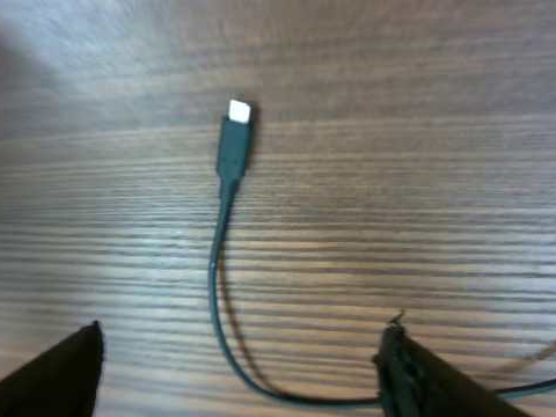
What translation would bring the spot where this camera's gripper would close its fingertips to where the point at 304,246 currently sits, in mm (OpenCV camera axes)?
(21, -18, 73)

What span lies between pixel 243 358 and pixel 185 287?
0.053 meters

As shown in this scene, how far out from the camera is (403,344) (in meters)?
0.084

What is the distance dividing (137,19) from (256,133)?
0.061 m

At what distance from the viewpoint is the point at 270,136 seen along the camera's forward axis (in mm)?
147

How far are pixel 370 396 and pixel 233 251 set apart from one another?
0.359 feet

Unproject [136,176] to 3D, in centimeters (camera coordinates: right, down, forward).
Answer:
(-6.3, -1.4, 16.1)

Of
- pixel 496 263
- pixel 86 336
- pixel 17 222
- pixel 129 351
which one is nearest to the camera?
pixel 86 336

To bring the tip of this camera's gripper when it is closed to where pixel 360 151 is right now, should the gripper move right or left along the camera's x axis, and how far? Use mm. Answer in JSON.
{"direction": "right", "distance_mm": 41}

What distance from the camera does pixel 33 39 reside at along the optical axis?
140 mm

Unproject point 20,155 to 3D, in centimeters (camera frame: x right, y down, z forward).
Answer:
(-12.1, -2.5, 16.4)

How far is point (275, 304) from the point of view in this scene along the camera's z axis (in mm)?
184

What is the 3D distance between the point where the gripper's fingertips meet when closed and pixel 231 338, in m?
0.110

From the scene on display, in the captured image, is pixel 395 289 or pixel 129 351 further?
pixel 129 351

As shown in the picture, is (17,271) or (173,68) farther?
(17,271)

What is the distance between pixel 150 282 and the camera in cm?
18.7

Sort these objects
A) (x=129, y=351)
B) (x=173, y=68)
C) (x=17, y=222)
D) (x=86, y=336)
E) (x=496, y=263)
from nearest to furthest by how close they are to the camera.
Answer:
(x=86, y=336), (x=173, y=68), (x=496, y=263), (x=17, y=222), (x=129, y=351)

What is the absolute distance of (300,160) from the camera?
0.493 feet

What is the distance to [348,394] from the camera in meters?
0.204

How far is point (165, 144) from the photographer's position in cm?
15.3

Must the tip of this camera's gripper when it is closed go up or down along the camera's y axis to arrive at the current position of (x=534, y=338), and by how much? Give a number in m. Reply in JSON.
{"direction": "down", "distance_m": 0.022}

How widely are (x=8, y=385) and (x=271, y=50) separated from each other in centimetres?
12.2

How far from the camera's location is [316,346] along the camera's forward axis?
192mm

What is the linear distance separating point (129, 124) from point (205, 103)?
35 mm

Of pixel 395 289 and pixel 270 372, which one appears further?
pixel 270 372

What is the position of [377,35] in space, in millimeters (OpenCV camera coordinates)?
(33, -58, 129)

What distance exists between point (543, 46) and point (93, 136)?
167 millimetres
